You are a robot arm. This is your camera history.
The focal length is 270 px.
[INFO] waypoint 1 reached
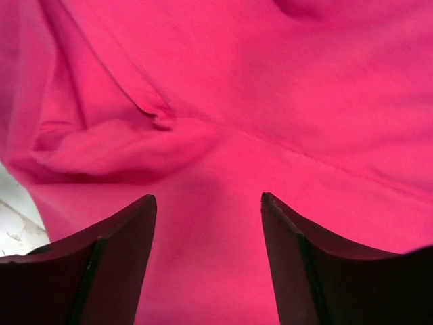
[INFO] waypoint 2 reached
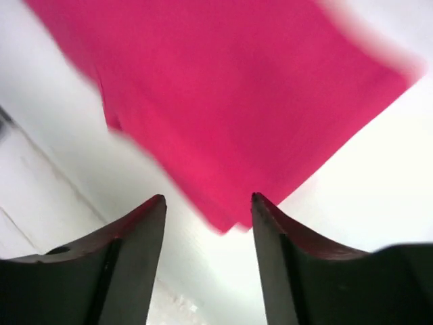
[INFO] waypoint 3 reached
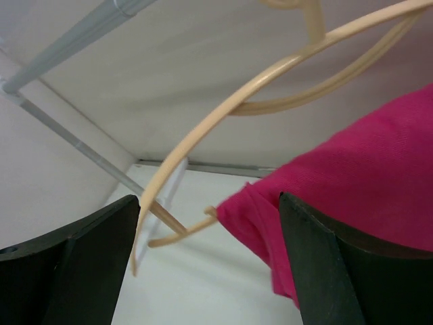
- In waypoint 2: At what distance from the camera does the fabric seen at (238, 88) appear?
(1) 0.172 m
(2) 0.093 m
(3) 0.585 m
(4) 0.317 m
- 4
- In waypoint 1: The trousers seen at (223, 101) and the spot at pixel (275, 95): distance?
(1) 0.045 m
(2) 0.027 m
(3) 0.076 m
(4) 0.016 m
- 1
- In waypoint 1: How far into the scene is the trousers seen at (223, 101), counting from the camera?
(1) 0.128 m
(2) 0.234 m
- 2
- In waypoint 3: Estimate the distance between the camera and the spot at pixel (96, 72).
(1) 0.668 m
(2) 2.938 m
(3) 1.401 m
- 1
